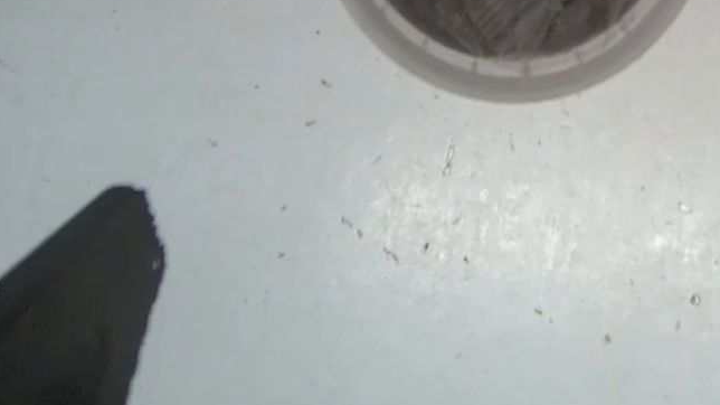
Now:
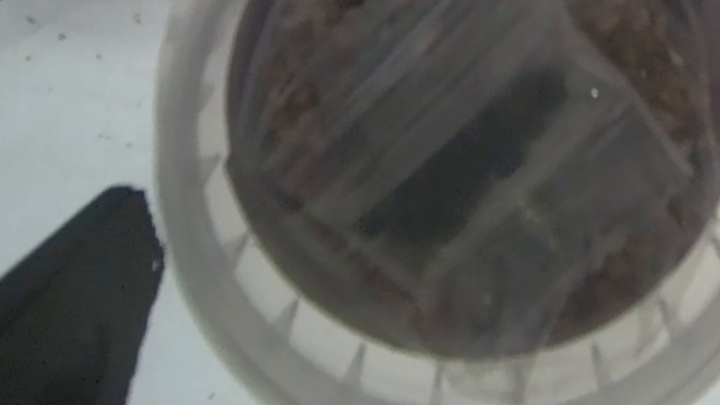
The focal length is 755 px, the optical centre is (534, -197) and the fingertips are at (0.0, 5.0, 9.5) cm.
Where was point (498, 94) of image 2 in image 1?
out of view
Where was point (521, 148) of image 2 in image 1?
out of view
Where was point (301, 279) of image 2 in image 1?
out of view
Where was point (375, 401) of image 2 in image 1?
[437, 59]
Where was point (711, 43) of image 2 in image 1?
out of view
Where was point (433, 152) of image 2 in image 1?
out of view
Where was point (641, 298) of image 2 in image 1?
[608, 25]
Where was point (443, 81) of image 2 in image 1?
out of view
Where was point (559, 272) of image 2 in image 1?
out of view
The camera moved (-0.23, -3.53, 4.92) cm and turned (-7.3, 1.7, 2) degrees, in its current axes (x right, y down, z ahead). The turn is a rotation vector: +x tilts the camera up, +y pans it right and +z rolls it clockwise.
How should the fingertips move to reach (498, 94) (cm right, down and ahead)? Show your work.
Same point in image 1: out of view, so can't triangulate
Depth ≈ 8.3 cm
Right of the camera ≈ -0.4 cm
Down from the camera ≈ 3.0 cm
From the fingertips = (right, down, depth) - fingertips = (-0.4, 3.0, 8.3) - (0.0, 5.0, 9.5) = (-0.4, -2.0, -1.2) cm
Between the fingers? no
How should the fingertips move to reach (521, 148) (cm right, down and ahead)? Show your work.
Same point in image 1: out of view, so can't triangulate
Depth ≈ 8.4 cm
Right of the camera ≈ -0.1 cm
Down from the camera ≈ 3.6 cm
From the fingertips = (right, down, depth) - fingertips = (-0.1, 3.6, 8.4) - (0.0, 5.0, 9.5) = (-0.1, -1.4, -1.1) cm
Between the fingers? no
